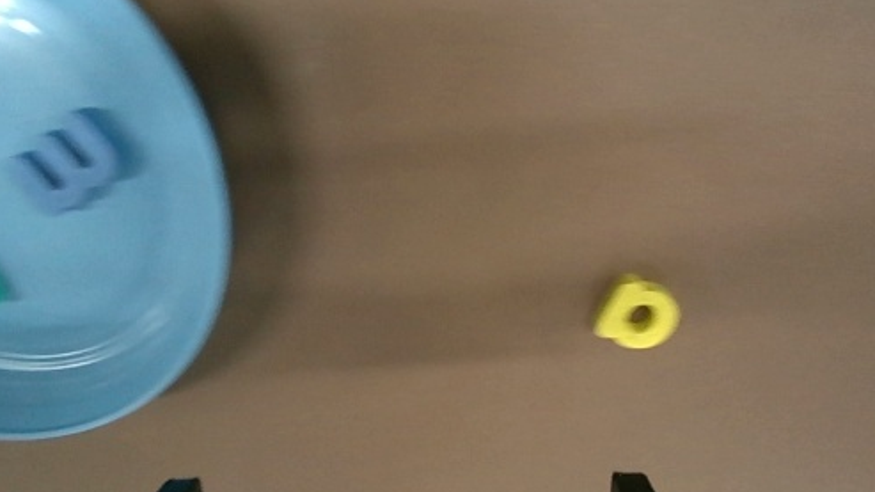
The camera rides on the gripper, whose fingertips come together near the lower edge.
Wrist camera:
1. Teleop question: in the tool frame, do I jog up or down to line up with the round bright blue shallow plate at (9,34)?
up
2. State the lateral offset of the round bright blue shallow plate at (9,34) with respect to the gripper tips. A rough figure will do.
13 centimetres left
